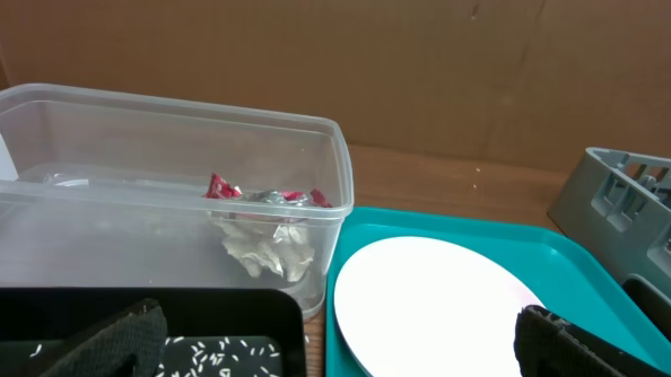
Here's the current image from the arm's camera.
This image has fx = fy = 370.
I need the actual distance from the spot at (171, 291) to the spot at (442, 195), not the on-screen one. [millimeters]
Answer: 383 millimeters
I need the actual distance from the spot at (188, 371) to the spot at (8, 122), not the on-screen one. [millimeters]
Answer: 285 millimeters
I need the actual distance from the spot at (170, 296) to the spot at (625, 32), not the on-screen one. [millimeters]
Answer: 697 millimeters
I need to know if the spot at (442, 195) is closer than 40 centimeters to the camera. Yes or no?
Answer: no
